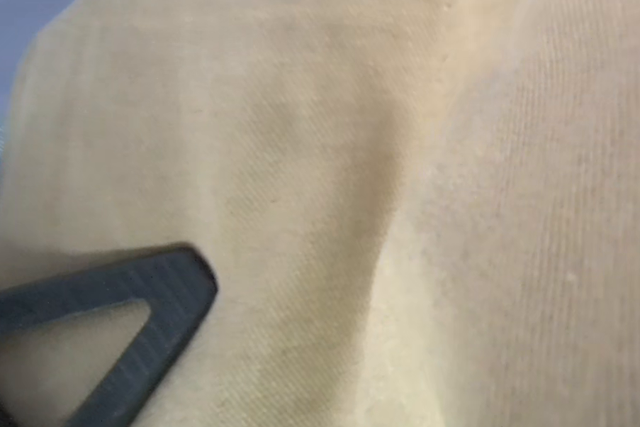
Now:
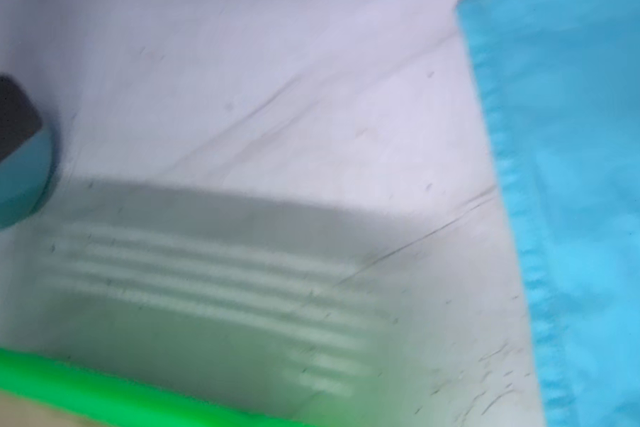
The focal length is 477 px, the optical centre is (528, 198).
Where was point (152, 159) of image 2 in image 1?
hidden
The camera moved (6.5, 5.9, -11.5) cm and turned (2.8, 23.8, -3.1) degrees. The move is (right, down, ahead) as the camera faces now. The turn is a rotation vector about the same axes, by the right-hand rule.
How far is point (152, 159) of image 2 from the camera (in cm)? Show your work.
In image 1: hidden, so can't triangulate
Depth by eye ≈ 33.4 cm
